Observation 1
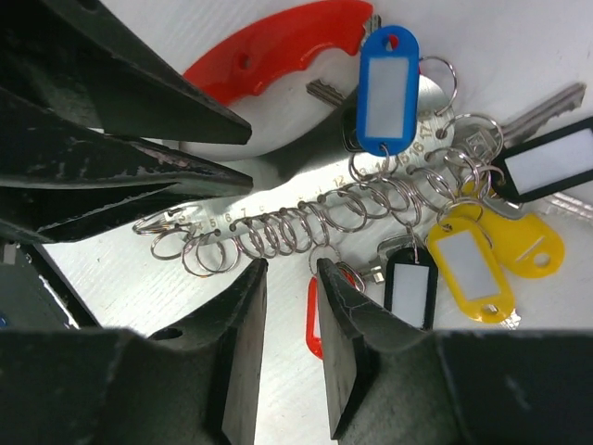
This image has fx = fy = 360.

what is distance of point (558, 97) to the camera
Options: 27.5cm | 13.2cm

13.2cm

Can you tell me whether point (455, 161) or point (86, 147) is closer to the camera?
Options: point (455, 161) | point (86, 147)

point (86, 147)

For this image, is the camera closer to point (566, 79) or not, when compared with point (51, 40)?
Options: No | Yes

No

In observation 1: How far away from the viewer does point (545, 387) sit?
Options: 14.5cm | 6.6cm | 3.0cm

3.0cm

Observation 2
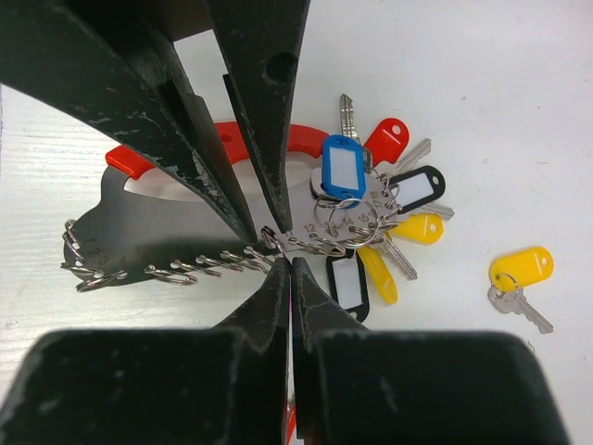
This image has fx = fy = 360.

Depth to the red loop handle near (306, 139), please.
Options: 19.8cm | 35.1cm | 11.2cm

19.8cm

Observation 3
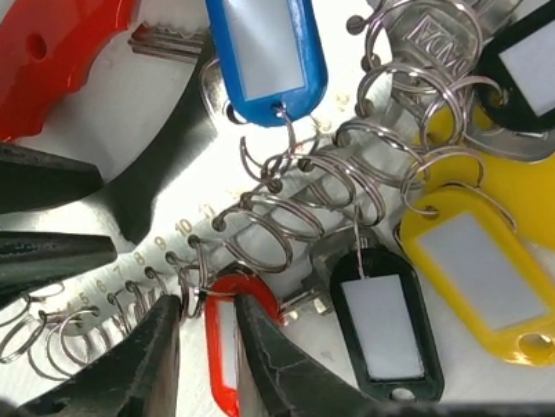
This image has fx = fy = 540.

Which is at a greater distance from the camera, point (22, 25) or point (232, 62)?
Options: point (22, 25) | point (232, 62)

point (22, 25)

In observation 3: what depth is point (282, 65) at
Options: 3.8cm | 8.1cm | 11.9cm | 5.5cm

11.9cm

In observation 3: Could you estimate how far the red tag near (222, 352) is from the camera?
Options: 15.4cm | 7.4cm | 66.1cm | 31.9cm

15.4cm

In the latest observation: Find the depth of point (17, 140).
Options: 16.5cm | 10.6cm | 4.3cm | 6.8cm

16.5cm

